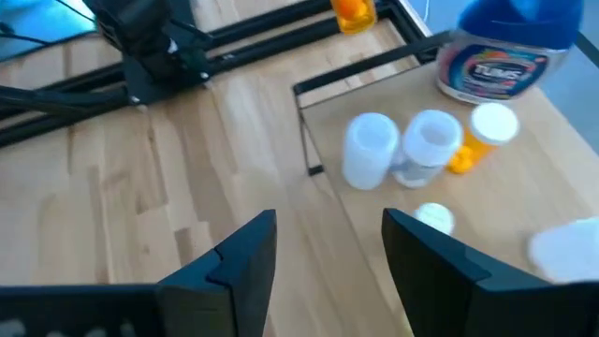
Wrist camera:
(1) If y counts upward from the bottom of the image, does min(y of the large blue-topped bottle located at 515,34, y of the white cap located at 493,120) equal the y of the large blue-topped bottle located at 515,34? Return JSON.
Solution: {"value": "no"}
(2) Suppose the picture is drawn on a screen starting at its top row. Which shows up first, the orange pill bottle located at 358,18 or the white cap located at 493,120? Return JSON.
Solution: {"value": "the orange pill bottle"}
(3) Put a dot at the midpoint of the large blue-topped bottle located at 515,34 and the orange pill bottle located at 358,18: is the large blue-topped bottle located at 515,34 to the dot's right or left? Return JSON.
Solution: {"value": "right"}
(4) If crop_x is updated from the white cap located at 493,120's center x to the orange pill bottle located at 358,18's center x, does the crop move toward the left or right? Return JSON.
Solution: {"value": "left"}
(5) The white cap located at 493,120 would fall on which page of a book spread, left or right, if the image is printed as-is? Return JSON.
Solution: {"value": "right"}
